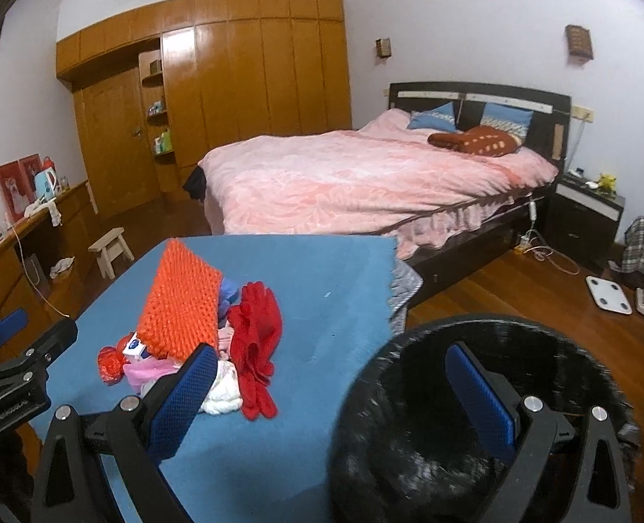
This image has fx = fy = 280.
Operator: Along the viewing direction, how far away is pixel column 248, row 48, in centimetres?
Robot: about 239.0 cm
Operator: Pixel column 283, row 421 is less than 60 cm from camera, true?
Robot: yes
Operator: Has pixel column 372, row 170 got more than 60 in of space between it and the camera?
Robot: no
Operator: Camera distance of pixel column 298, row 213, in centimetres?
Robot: about 75.6 cm
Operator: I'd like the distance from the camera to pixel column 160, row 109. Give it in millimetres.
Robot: about 2399 mm
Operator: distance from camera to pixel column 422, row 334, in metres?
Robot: about 0.297 m
